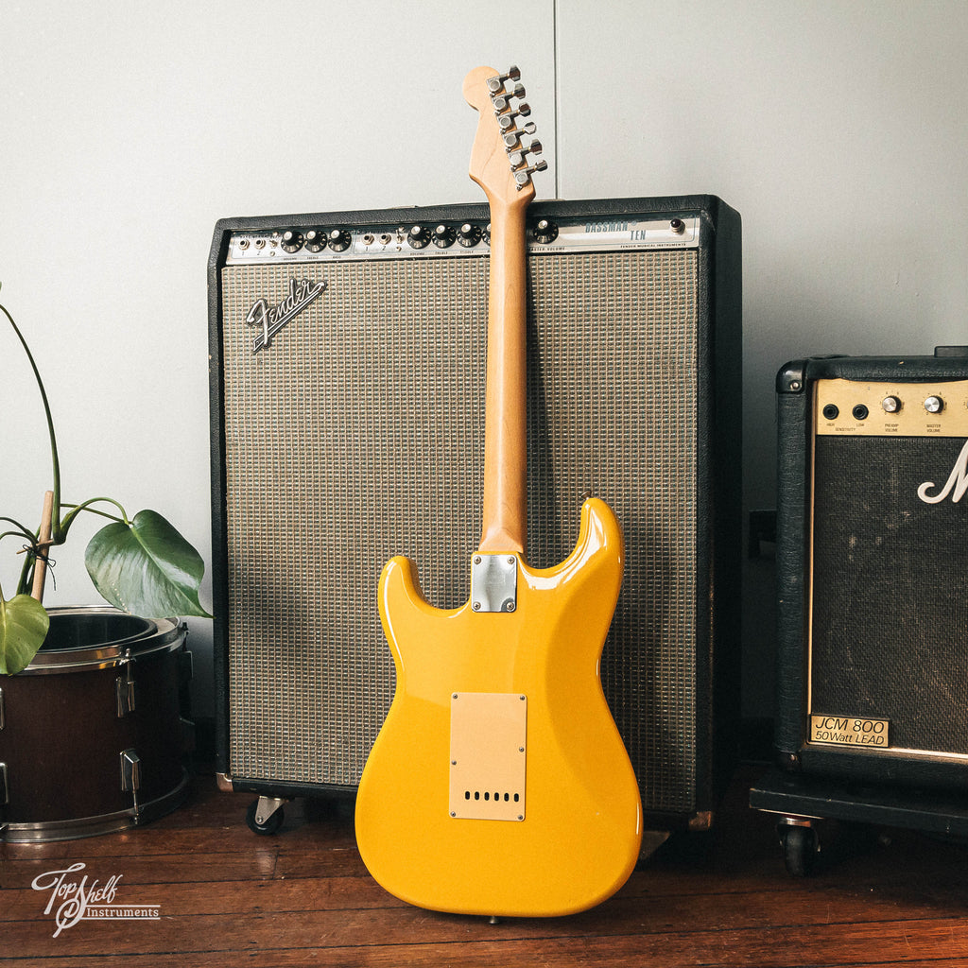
(1) Depth of the drum hoop @ (108, 649) from the viewer, in m? Roughly is fine. Answer in JSON.
Solution: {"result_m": 1.8}
(2) In this picture, how far from the camera is the wooden plant stake @ (43, 547), in m? Roughly is fine. Answer in JSON.
Solution: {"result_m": 1.8}
(3) how far the wooden plant stake @ (43, 547) from the fender bassman amplifier @ (412, 462)
Answer in m. Roughly is fine. Answer in JSON.
Solution: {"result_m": 0.5}
(4) Find the distance between the electric guitar @ (501, 659) and the guitar neck @ (502, 295). Answer in m. Roughly is fine. Answer in JSON.
Solution: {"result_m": 0.4}
(5) At what distance from the camera does the guitar neck @ (502, 295) appear, in m? Roughly is fine. Answer in JSON.
Solution: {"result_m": 1.6}
(6) What's the spatial distance between the drum hoop @ (108, 649) and the fender logo badge @ (281, 311), in m? Roughly is fine. Answer in JSON.
Solution: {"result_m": 0.5}
(7) Could you estimate how far the fender bassman amplifier @ (412, 462) is from the camera, in m? Roughly is fine. Answer in JSON.
Solution: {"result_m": 1.7}
